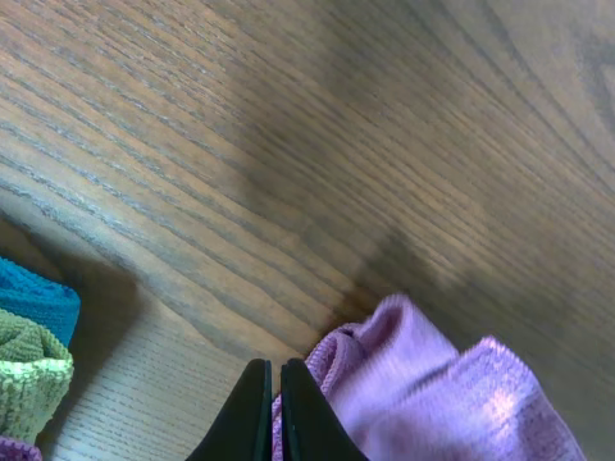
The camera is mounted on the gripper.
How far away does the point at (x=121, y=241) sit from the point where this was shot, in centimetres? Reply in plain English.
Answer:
Measured from the camera, the point at (x=121, y=241) is 18.7 centimetres away.
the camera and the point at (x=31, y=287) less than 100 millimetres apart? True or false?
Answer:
False.
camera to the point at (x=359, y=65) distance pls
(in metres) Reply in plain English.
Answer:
The point at (x=359, y=65) has a depth from the camera of 0.215 metres.
